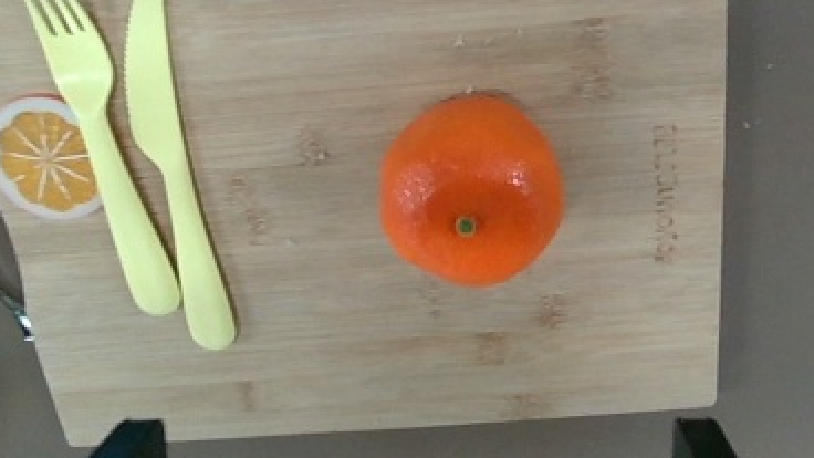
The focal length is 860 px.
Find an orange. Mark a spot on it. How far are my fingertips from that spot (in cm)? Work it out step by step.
Where the fingertips would meet: pixel (422, 437), depth ~ 16.4 cm
Orange: pixel (472, 180), depth ~ 32.1 cm
Forward = object depth - fingertip depth = 32.1 - 16.4 = 15.7 cm
Right of the fingertips ~ 0.9 cm
Down from the fingertips ~ -3.7 cm
Distance = sqrt(forward**2 + right**2 + down**2) = sqrt(15.7**2 + 0.9**2 + (-3.7)**2) = 16.2 cm
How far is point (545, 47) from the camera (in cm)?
35.7
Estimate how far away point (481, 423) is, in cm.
42.6
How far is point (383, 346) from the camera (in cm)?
40.9
